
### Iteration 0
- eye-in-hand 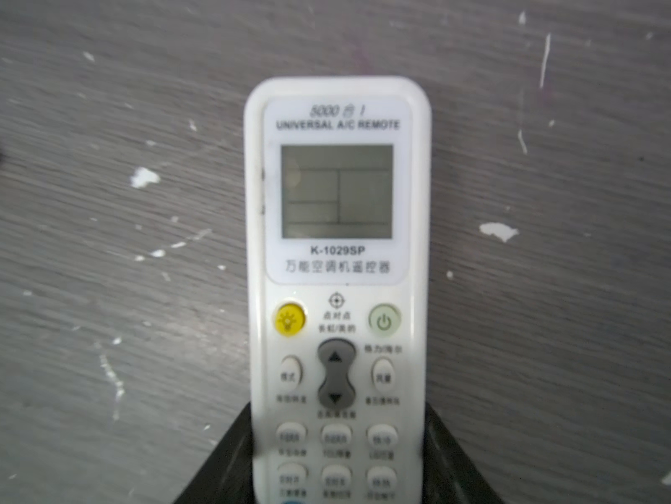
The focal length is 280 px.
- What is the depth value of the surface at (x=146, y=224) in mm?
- approximately 113 mm

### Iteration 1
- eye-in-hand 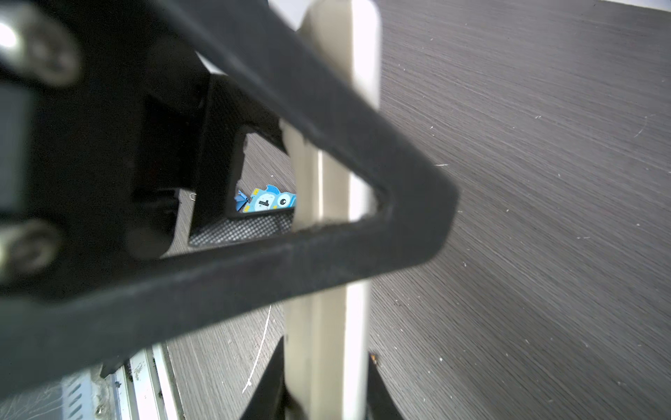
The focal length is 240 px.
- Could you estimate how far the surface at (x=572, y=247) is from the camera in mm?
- approximately 210 mm
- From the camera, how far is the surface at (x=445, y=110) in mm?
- approximately 313 mm
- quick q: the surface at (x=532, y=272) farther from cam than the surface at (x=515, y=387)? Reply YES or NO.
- YES

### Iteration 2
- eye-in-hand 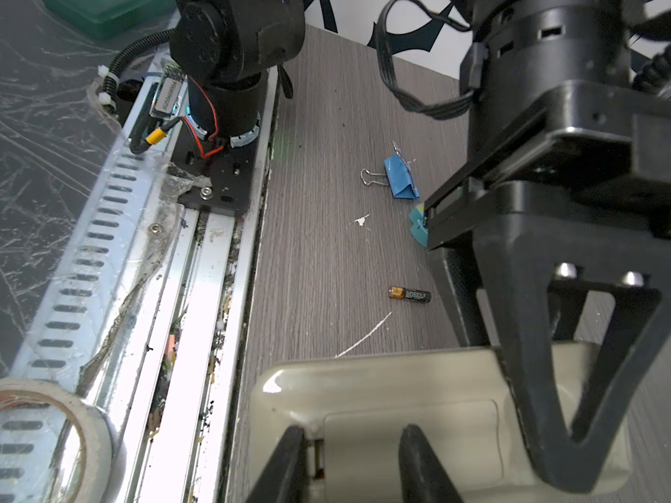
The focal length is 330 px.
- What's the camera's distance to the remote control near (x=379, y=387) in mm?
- approximately 103 mm
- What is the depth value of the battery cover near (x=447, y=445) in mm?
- approximately 100 mm
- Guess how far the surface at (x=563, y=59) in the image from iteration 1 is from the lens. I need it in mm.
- approximately 297 mm
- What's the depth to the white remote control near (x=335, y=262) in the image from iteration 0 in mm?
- approximately 73 mm
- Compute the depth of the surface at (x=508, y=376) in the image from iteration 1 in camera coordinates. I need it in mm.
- approximately 185 mm
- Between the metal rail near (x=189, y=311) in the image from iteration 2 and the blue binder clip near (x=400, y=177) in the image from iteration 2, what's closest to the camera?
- the metal rail
